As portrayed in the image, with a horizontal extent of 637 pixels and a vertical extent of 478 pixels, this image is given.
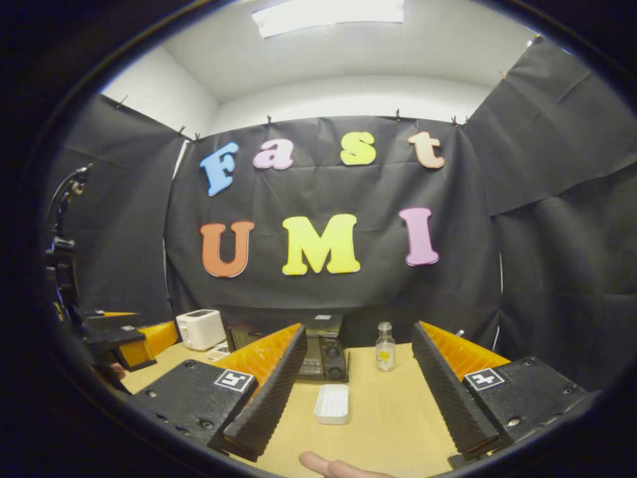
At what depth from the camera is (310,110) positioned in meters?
1.471

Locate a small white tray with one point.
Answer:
(332, 403)

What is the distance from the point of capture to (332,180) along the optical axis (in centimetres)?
104.4

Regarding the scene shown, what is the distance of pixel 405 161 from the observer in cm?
98.3

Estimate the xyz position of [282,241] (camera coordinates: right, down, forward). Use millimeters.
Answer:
(-176, 12, 1023)

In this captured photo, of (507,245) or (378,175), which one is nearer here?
(507,245)

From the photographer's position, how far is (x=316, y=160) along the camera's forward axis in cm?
108.0

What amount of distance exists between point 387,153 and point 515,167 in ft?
2.236

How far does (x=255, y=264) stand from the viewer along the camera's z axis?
1.005 metres

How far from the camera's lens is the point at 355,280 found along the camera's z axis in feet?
3.035

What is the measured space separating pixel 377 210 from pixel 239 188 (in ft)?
2.444

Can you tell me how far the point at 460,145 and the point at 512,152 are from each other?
38.7cm

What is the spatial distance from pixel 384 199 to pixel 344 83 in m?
1.750

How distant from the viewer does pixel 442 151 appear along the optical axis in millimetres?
957

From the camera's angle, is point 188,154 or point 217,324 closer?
point 217,324

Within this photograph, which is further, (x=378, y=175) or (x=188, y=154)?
(x=188, y=154)

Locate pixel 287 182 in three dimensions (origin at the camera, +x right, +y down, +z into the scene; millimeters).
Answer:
(-168, -332, 1070)

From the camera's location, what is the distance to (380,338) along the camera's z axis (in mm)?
561
